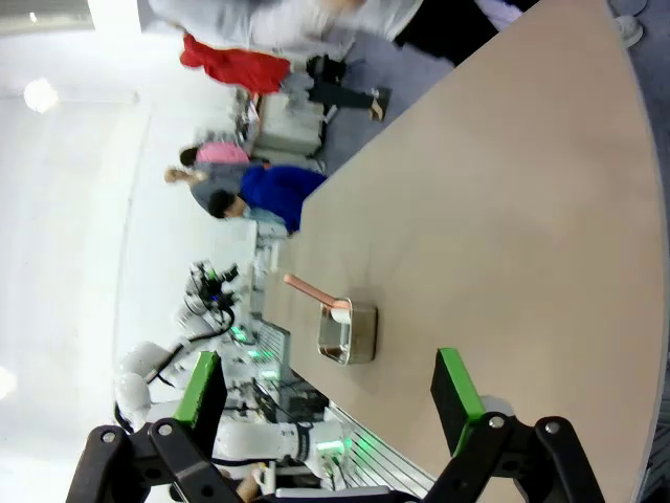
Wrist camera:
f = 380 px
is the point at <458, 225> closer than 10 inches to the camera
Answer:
nope
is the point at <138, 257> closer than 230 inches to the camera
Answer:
yep
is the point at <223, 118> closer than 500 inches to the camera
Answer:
yep
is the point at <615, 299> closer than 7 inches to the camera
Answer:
nope
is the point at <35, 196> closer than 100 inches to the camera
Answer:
nope
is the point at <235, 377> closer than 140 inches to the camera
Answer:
yep
